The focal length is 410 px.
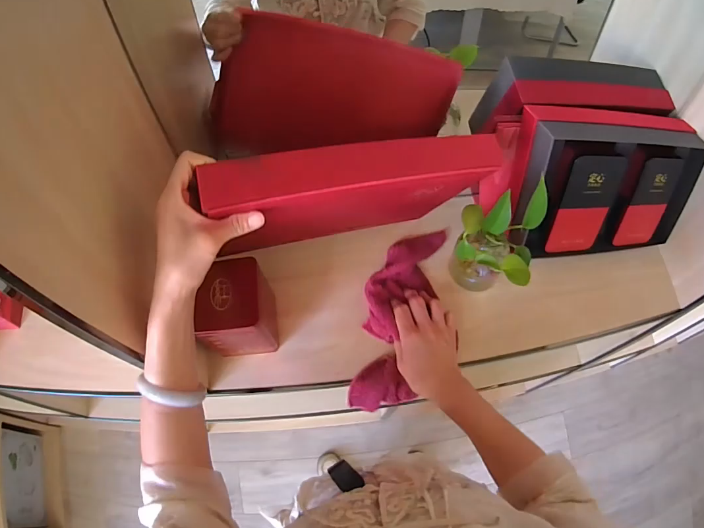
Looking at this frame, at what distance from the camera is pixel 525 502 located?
0.38 metres

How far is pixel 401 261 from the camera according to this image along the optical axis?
0.58 meters

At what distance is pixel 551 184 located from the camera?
508 millimetres

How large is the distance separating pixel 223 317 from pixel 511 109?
46.6 cm

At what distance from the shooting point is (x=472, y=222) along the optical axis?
45.5 centimetres

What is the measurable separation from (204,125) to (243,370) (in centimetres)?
39.1

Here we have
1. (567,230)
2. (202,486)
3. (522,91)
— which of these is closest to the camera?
(202,486)

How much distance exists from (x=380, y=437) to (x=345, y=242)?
37.03 inches

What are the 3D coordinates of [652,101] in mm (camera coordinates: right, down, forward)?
(497, -266, 495)

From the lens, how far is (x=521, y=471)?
15.55 inches

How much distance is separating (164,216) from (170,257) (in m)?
0.04

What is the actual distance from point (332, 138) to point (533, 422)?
139.6 cm

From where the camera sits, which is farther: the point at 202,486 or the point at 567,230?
the point at 567,230

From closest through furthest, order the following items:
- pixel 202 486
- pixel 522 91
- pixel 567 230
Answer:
pixel 202 486, pixel 522 91, pixel 567 230

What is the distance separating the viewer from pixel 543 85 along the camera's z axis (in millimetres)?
483

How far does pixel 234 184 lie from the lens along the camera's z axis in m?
0.33

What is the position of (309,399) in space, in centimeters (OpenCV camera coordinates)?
(-13.4, 42.2, 121.3)

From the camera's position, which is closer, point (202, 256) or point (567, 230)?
point (202, 256)

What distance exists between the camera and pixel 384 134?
586mm

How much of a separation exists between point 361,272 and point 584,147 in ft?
1.23

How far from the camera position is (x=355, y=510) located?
0.30 meters

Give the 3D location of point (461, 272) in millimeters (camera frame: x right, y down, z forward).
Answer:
(163, 13, 591)

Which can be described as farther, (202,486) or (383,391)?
(383,391)
